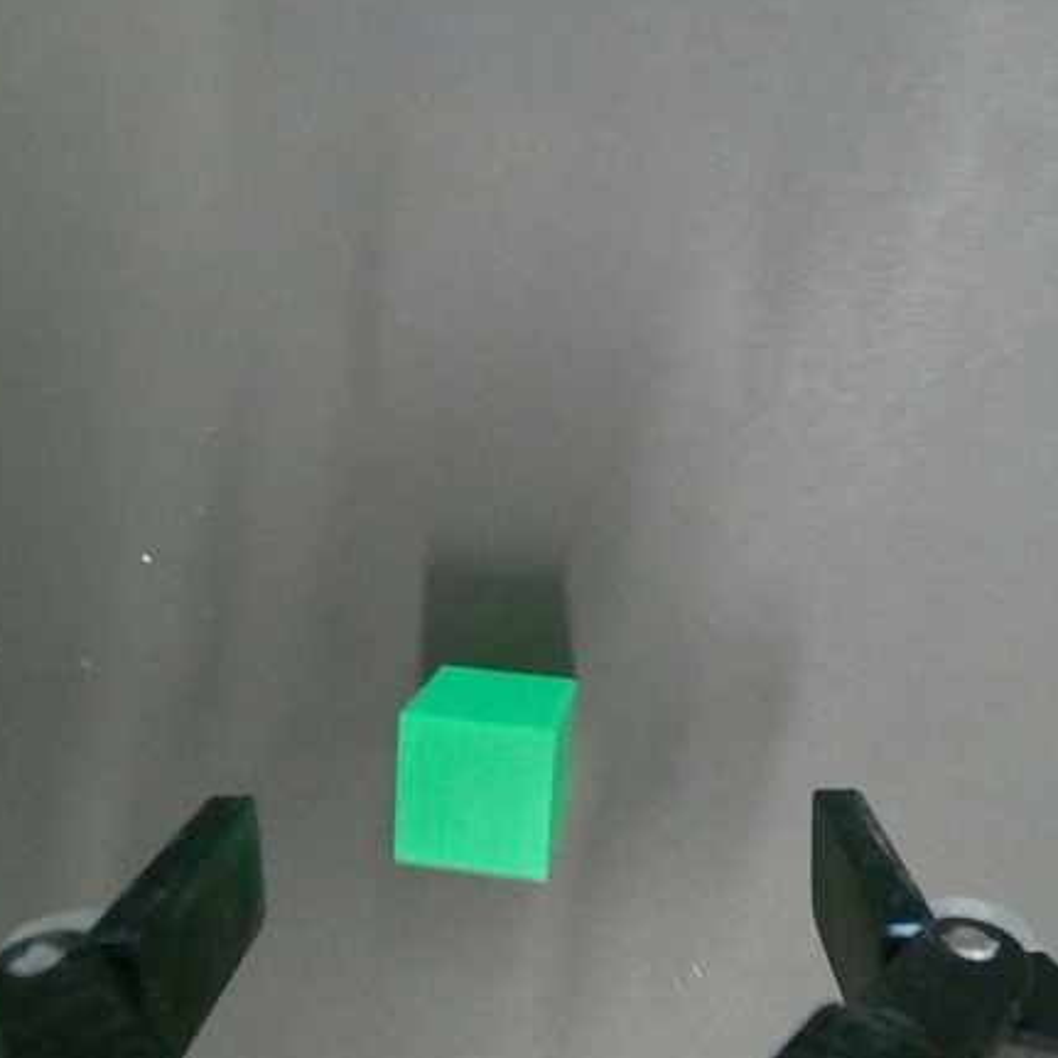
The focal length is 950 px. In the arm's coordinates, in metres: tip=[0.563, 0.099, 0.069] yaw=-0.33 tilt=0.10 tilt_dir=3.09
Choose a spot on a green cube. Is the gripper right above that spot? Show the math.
Green cube: pixel (484, 732)
Going straight down, the gripper lands at: (572, 758)
Gap right in the image ≈ -0.016 m
Gap up in the image ≈ 0.010 m
Image right, in the arm's axes = (cos(yaw), sin(yaw)) = (cos(-0.33), sin(-0.33)) = (0.946, -0.324)
Image up, in the arm's axes = (-sin(yaw), cos(yaw)) = (0.324, 0.946)
Move = gap right · image right + gap up · image up = -0.016 · (0.946, -0.324) + 0.010 · (0.324, 0.946) = (-0.012, 0.015) m
Goal = tip + move = (0.563, 0.099) + (-0.012, 0.015) = (0.551, 0.114) m
Distance to move = √((-0.012)² + 0.015²) = 0.019 m
Lined up (within 0.02 m)? 0.019 < 0.02, so yes
